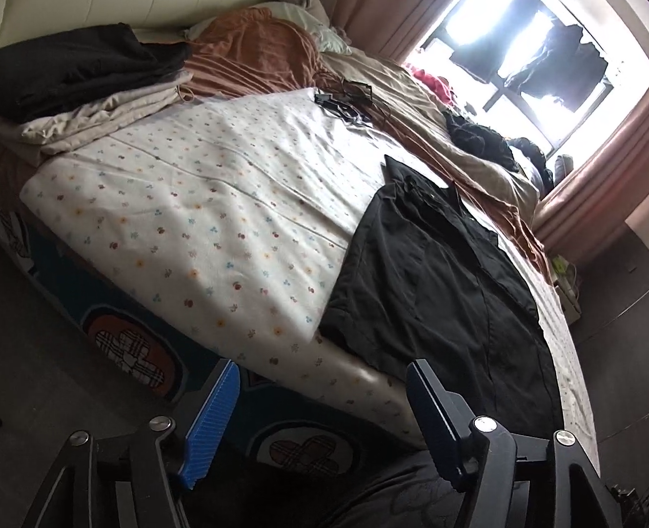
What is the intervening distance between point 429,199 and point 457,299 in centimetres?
30.7

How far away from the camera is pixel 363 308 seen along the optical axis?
29.6 centimetres

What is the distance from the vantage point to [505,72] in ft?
5.785

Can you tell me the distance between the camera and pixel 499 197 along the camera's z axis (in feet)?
3.697

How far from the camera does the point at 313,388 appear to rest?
249 millimetres

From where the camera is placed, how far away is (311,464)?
0.386 meters

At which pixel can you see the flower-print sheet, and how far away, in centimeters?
(201, 208), 27.3 centimeters

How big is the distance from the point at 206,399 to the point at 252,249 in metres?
0.205

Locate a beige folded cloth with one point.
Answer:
(98, 116)

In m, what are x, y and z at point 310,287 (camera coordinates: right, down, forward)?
(-0.013, 0.023, 0.291)

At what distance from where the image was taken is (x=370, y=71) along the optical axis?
1.170 meters

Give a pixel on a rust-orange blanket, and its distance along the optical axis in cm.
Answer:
[254,52], 73.1 cm

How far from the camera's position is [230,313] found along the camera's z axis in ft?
0.755

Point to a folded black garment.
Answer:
(69, 67)

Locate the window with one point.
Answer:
(527, 47)

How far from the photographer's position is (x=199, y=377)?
0.338 m

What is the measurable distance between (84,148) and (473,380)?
0.527 meters

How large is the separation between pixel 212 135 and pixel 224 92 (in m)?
0.222

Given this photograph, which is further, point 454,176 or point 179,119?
point 454,176

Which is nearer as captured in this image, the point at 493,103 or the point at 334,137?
the point at 334,137

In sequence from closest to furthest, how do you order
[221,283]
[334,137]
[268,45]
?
[221,283], [334,137], [268,45]

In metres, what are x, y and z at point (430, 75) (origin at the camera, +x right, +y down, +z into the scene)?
(0.677, -1.221, 1.573)

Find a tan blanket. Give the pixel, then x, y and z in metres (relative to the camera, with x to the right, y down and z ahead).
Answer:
(395, 87), at (0.346, -0.866, 1.258)
